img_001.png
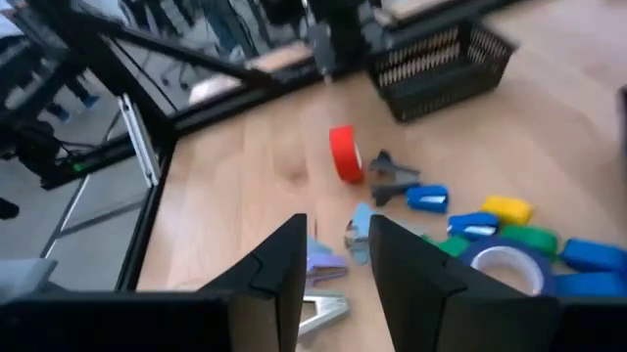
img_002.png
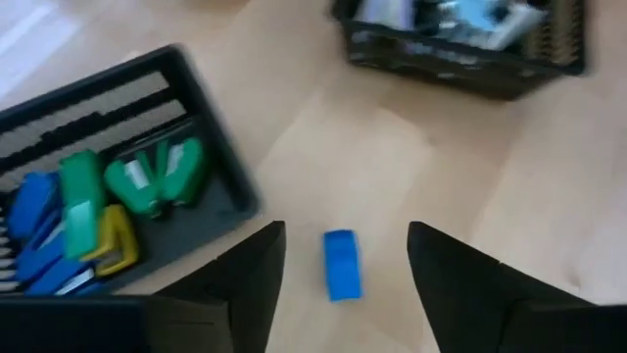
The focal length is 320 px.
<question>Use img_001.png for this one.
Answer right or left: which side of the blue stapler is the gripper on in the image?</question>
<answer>left</answer>
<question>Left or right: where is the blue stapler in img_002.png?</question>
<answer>left</answer>
